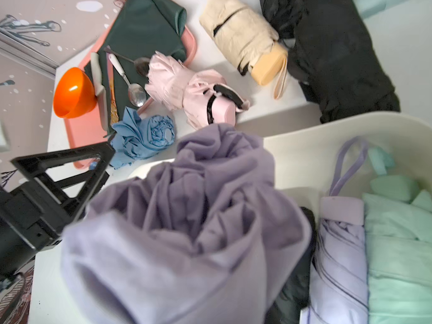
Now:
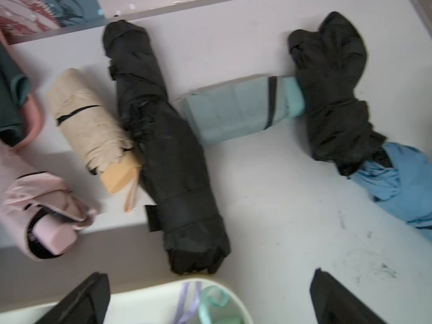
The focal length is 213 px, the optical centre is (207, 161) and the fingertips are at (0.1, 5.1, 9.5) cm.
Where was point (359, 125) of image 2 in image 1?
out of view
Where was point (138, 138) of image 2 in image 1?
[285, 29]
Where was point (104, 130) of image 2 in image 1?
[254, 24]
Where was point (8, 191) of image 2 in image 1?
[191, 83]
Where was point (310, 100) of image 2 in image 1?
out of view
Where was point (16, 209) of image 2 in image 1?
[198, 94]
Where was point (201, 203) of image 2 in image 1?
[366, 61]
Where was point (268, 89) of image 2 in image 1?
out of view
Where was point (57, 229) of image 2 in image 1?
[228, 105]
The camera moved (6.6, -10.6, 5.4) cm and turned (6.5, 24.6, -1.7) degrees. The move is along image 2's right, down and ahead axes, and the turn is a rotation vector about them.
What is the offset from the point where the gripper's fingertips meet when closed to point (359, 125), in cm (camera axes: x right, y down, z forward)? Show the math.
In image 1: out of view, so can't triangulate
Estimated depth: about 23.0 cm
Right of the camera: about 16.4 cm
Down from the camera: about -3.6 cm
Offset = (right, down, depth) - fingertips = (16.4, -3.6, 23.0) - (0.1, 5.1, 9.5) = (16.3, -8.7, 13.5) cm
Between the fingers? no
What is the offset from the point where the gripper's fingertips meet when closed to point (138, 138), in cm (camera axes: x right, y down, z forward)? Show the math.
In image 1: (285, 29)
Lens distortion: small, but non-square pixels can throw off triangulation
Estimated depth: about 26.9 cm
Right of the camera: about -8.8 cm
Down from the camera: about -2.7 cm
Offset = (right, down, depth) - fingertips = (-8.8, -2.7, 26.9) - (0.1, 5.1, 9.5) = (-8.9, -7.8, 17.4) cm
Between the fingers? no
